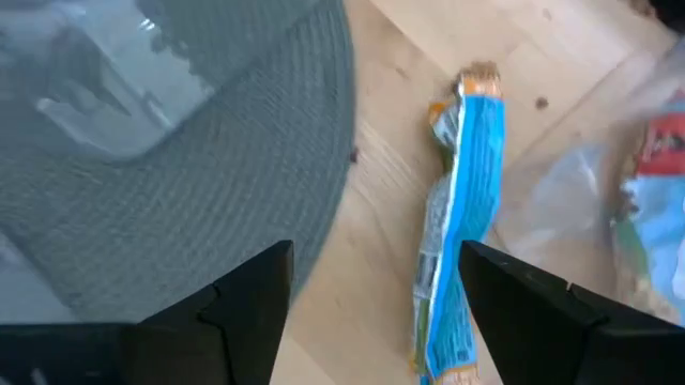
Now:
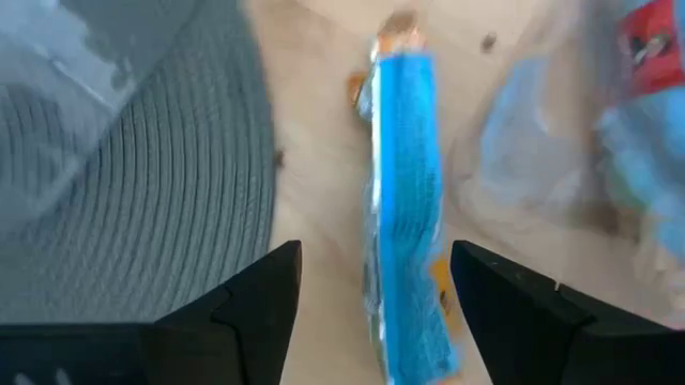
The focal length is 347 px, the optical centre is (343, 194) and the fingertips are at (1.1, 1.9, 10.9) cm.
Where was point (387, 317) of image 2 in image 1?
[436, 303]
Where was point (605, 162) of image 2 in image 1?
[618, 217]
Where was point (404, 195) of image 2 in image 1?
[469, 210]
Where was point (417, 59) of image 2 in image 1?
[496, 105]
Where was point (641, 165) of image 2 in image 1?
[650, 225]
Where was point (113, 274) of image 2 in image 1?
[189, 219]
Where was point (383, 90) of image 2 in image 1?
[467, 122]
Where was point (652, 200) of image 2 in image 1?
[652, 250]
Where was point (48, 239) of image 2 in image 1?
[136, 175]
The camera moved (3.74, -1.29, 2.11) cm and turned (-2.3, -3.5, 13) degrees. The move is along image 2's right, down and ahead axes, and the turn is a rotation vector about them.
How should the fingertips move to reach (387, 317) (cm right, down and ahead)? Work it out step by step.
Same point in image 1: (436, 303)
Lens distortion: small
Without the rotation = (436, 303) rotated by (2.3, 3.5, -13) degrees = (479, 264)
Parallax in x = 479 - 387 = 92 px
Pixels from centre = 479 - 343 = 136 px
Depth = (focal length · move right - pixels from centre · move ahead) / parallax = (347 · 3.74 - 136 · 2.11) / 92 = (1297.78 - 286.96) / 92 = 1010.82 / 92 = 11.0 cm
Right of the camera = (x - centre x) · depth / focal length = (387 - 343) · 11.0 / 347 = 1.4 cm
Down from the camera = (y - centre y) · depth / focal length = (317 - 194) · 11.0 / 347 = 3.9 cm
From the fingertips = (right, down, depth) - fingertips = (1.4, 3.9, 11.0) - (1.1, 1.9, 10.9) = (0.3, 2.0, 0.1) cm
Between the fingers? no
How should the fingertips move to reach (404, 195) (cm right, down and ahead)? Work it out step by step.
Same point in image 1: (469, 210)
Lens distortion: small
Without the rotation = (469, 210) rotated by (2.3, 3.5, -13) degrees = (492, 164)
Parallax in x = 492 - 404 = 88 px
Pixels from centre = 492 - 343 = 149 px
Depth = (focal length · move right - pixels from centre · move ahead) / parallax = (347 · 3.74 - 149 · 2.11) / 88 = (1297.78 - 314.39) / 88 = 983.39 / 88 = 11.2 cm
Right of the camera = (x - centre x) · depth / focal length = (404 - 343) · 11.2 / 347 = 2.0 cm
Down from the camera = (y - centre y) · depth / focal length = (195 - 194) · 11.2 / 347 = 0.0 cm
From the fingertips = (right, down, depth) - fingertips = (2.0, 0.0, 11.2) - (1.1, 1.9, 10.9) = (0.9, -1.9, 0.3) cm
Between the fingers? maybe
